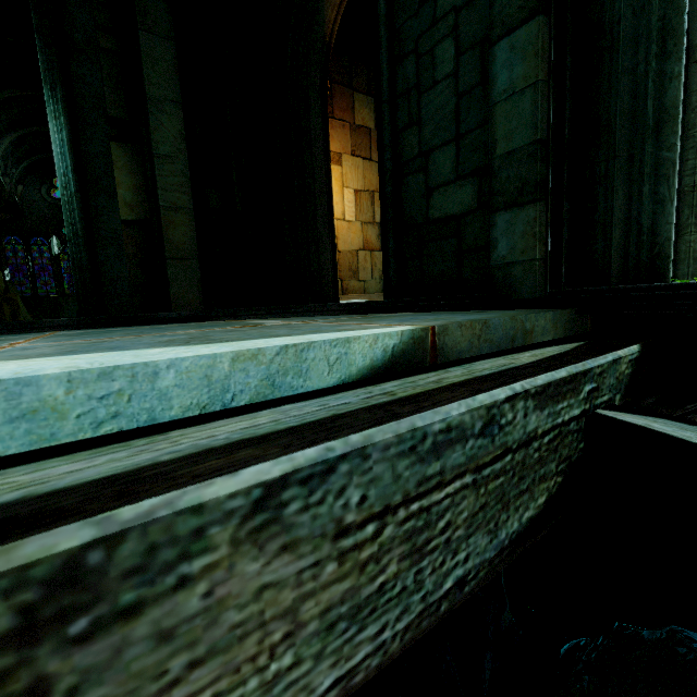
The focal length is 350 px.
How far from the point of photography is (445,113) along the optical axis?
10.0ft

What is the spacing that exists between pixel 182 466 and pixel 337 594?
44 cm

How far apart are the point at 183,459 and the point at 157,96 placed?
21.6 feet

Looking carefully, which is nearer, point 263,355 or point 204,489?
point 204,489

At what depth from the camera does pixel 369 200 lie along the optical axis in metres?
8.80

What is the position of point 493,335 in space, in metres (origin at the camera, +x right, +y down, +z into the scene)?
(0.76, -0.07, 1.82)

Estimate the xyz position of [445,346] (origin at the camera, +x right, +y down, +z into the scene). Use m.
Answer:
(0.45, -0.01, 1.61)

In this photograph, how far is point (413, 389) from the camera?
3.79 ft

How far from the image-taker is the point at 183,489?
1.93 feet

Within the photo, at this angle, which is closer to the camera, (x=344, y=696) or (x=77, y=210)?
(x=344, y=696)

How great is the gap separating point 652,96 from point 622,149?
0.30 m

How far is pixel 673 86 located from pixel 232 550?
324cm

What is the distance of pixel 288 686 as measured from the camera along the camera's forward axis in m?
0.72

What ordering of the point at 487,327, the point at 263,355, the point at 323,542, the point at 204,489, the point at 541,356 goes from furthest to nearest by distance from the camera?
the point at 487,327
the point at 541,356
the point at 263,355
the point at 323,542
the point at 204,489

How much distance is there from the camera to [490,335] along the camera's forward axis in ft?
5.90

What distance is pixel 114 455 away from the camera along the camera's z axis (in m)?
0.75

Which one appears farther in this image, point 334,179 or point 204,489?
point 334,179

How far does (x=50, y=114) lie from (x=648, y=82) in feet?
22.3

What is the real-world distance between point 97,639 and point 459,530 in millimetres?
854

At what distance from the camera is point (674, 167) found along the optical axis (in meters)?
2.15

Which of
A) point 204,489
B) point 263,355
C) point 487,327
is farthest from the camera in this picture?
point 487,327

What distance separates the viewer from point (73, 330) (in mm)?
3686

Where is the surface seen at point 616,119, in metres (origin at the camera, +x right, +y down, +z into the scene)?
(1.72, -1.47, 2.23)
